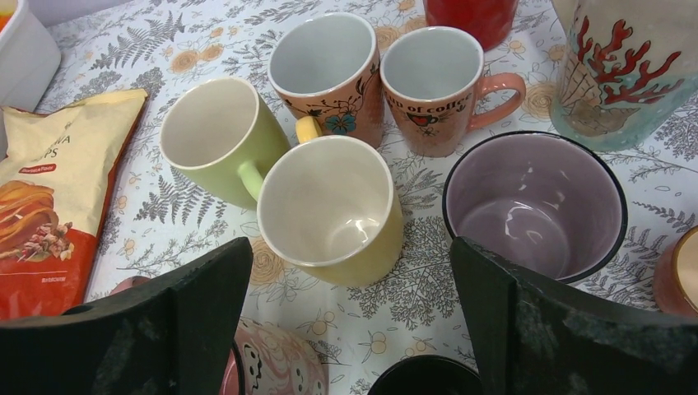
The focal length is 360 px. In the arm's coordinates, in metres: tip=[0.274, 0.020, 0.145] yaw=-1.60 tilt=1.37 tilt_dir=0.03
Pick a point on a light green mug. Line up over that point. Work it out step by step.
Light green mug: pixel (224, 141)
Where the gripper would land: (399, 308)
Error right in the picture ≈ -0.130 m
Error up in the picture ≈ 0.130 m
Picture right, in the arm's axes = (cos(yaw), sin(yaw)) = (cos(-1.60), sin(-1.60)) = (-0.029, -1.000)
Picture up, in the arm's axes = (-sin(yaw), cos(yaw)) = (1.000, -0.029)
Move = error right × picture right + error up × picture up = -0.130 × (-0.029, -1.000) + 0.130 × (1.000, -0.029) = (0.134, 0.126) m
Goal = tip + move = (0.274, 0.020) + (0.134, 0.126) = (0.408, 0.146) m
Length of the move = √(0.134² + 0.126²) = 0.184 m
Lined up already (within 0.02 m)? 0.184 ≥ 0.02, so no
